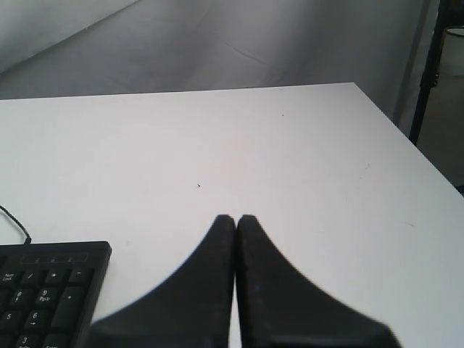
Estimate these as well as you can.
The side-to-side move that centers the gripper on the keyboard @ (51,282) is 13.7 centimetres to the left.
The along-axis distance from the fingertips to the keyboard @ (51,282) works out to 12.6 centimetres.
